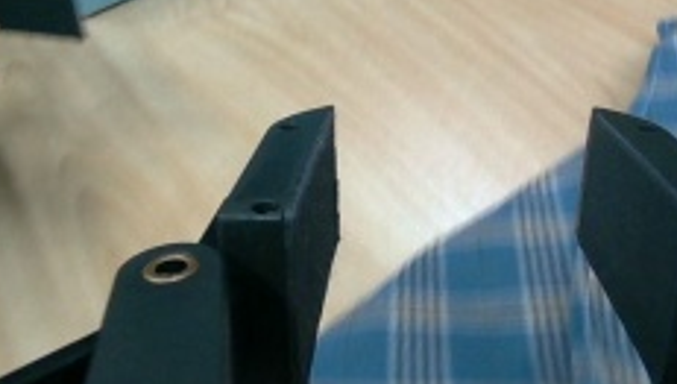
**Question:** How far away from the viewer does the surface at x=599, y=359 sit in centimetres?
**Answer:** Seen from the camera, the surface at x=599, y=359 lies at a depth of 19.1 cm.

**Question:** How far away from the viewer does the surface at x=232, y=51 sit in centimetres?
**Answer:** Seen from the camera, the surface at x=232, y=51 lies at a depth of 35.8 cm.

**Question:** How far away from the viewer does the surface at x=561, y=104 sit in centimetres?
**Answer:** Seen from the camera, the surface at x=561, y=104 lies at a depth of 29.5 cm.

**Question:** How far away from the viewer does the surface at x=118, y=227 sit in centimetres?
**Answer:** Seen from the camera, the surface at x=118, y=227 lies at a depth of 29.3 cm.

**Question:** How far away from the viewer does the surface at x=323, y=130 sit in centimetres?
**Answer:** Seen from the camera, the surface at x=323, y=130 lies at a depth of 9.7 cm.

